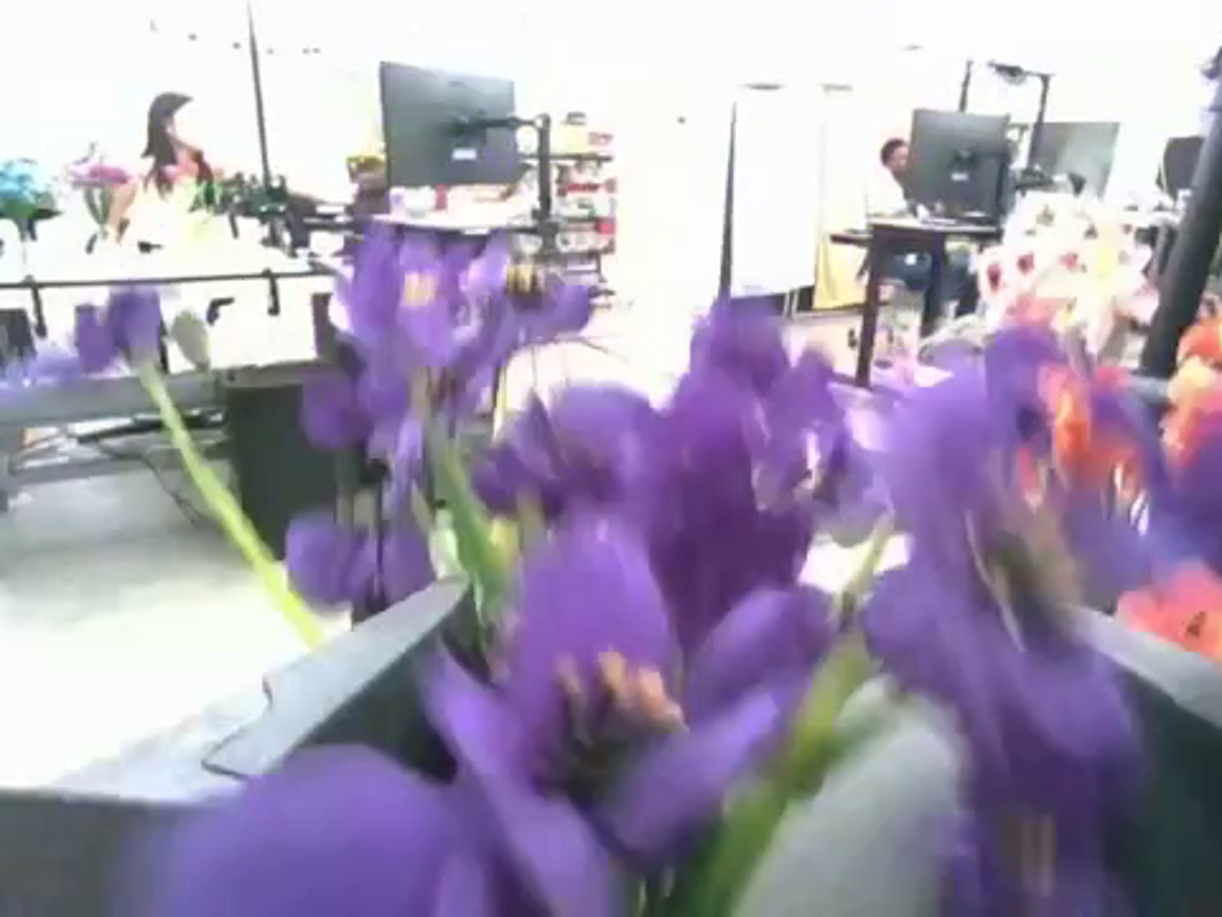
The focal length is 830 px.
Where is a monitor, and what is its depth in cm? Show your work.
Pixel: (441, 149)
Endpoints: (449, 75), (449, 184)
Apparent size = 184 - 75 = 109 px
Real size: about 38.9 cm
Distance = focal length * real size / apparent size = 830 * 38.9 / 109 = 296.2 cm
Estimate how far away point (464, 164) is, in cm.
320.9
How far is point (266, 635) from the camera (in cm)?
220.2
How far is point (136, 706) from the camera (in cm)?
190.3
